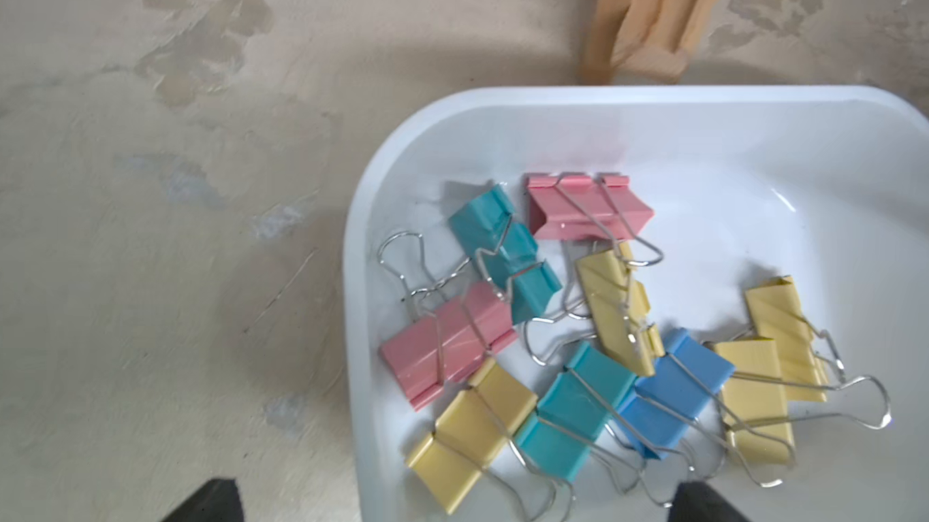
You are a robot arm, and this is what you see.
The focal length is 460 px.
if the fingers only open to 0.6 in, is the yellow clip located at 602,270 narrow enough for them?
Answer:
no
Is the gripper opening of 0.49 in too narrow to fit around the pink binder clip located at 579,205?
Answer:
yes
